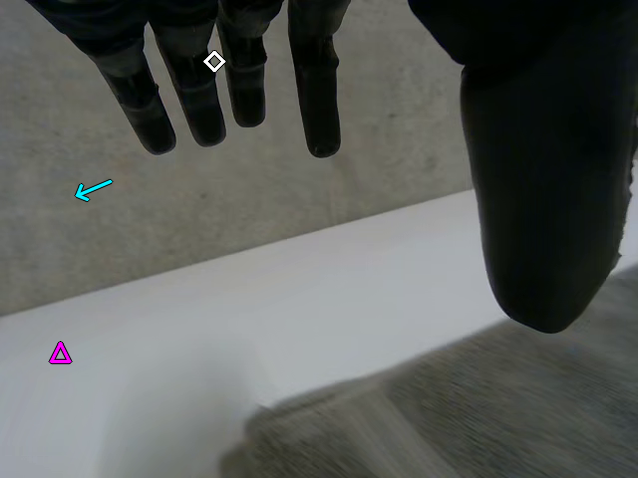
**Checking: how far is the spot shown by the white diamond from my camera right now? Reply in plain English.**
About 55.3 cm.

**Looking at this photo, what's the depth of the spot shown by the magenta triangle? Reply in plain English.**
Depth: 42.3 cm.

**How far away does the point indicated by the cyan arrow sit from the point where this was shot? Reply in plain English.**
Somewhere near 52.6 cm.

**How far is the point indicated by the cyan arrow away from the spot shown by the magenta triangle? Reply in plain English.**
Straight line: 21.5 cm.

